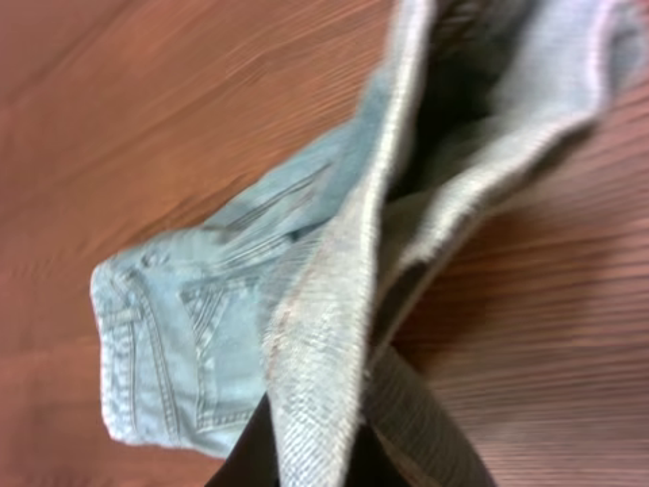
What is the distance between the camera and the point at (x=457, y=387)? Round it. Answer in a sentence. The picture puts the point at (x=457, y=387) at a depth of 31 cm.
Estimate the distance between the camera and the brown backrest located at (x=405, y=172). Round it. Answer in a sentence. This image doesn't seem to have a brown backrest in it.
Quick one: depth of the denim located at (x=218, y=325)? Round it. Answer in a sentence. The denim located at (x=218, y=325) has a depth from the camera of 40 cm.
